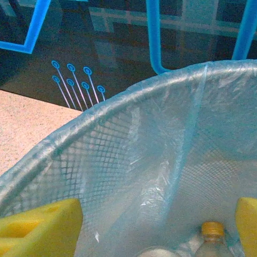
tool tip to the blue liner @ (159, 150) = 0.048 meters
